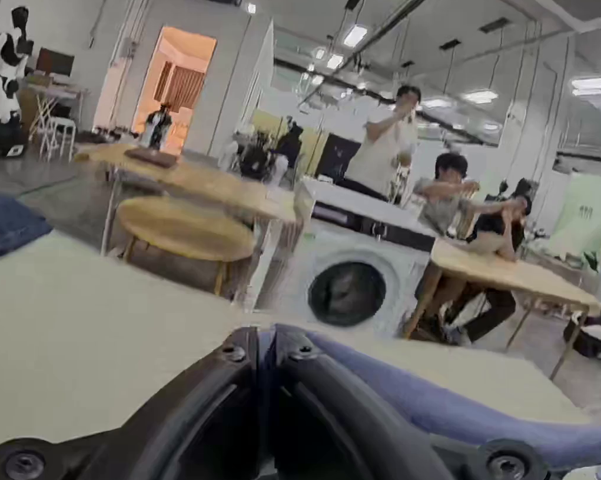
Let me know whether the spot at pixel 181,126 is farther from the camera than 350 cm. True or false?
true
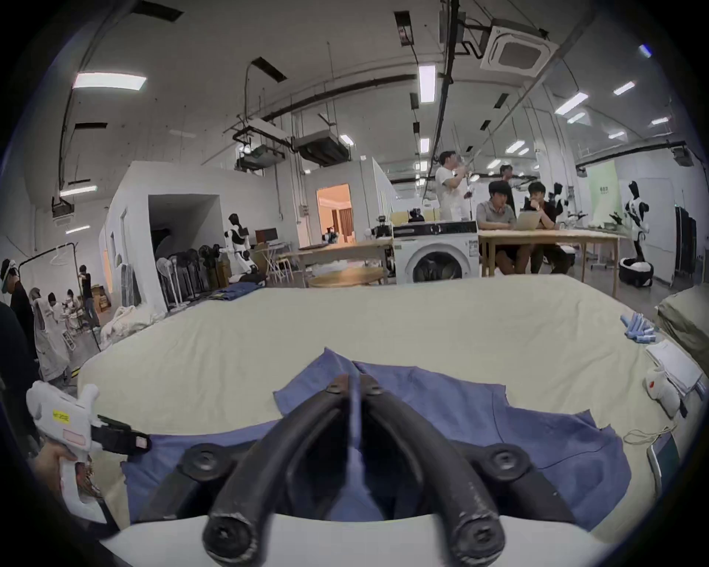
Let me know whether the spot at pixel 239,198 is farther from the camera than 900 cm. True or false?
false
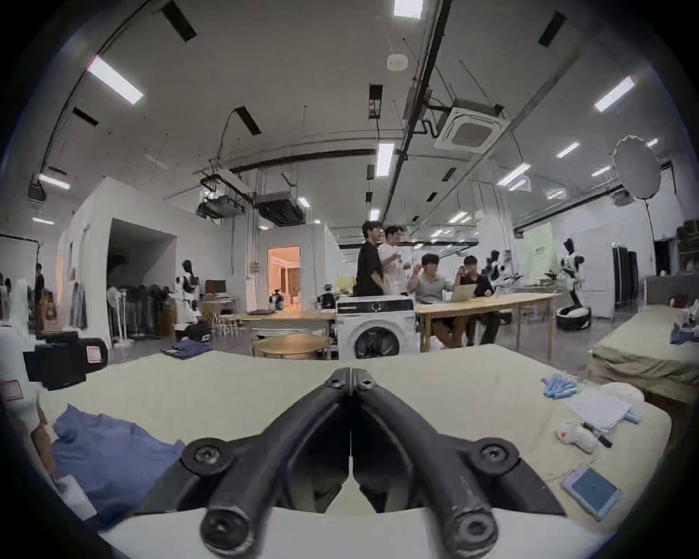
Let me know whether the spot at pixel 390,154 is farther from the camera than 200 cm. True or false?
true
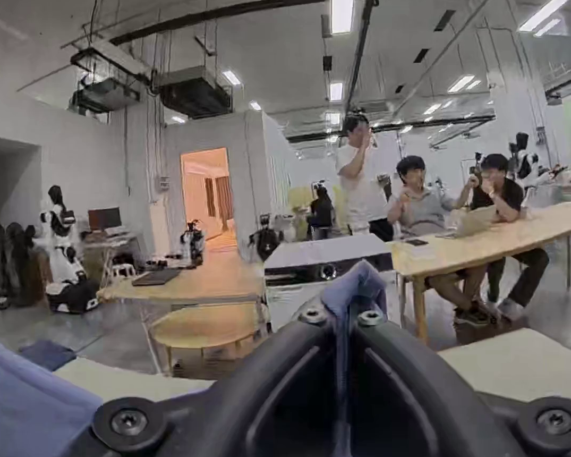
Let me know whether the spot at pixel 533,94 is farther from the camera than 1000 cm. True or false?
false
